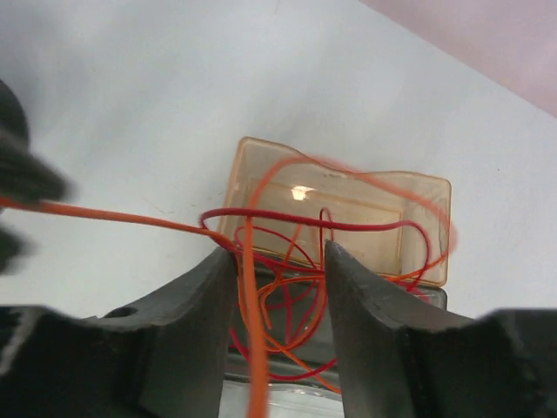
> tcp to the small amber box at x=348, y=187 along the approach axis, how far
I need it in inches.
Around 4.7 in forward.
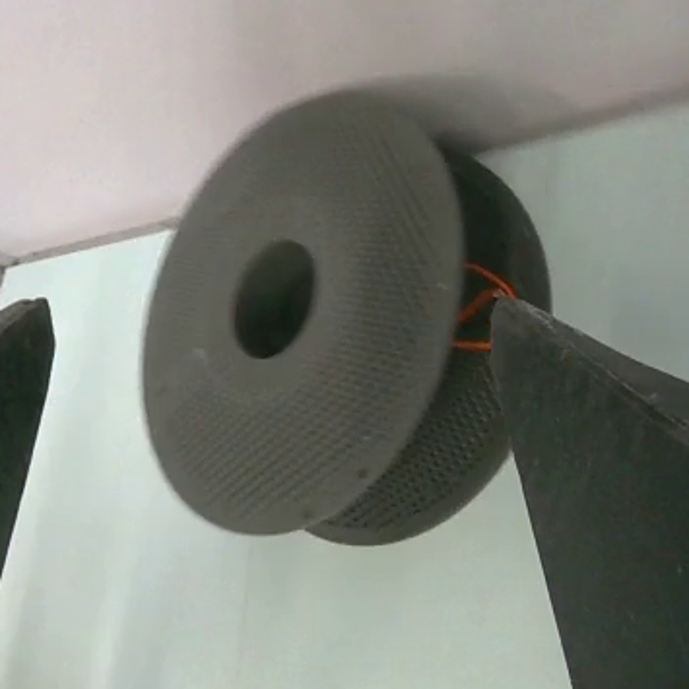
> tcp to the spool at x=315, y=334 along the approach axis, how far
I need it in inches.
Around 3.3 in forward.
